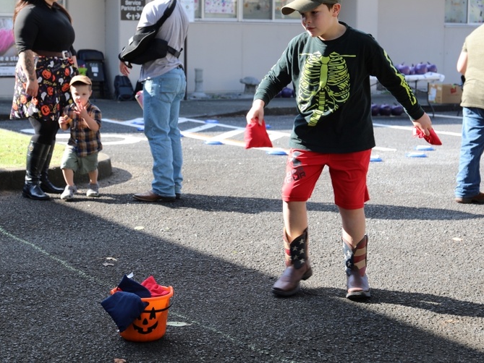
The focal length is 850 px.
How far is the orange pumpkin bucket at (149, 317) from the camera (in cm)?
401.6
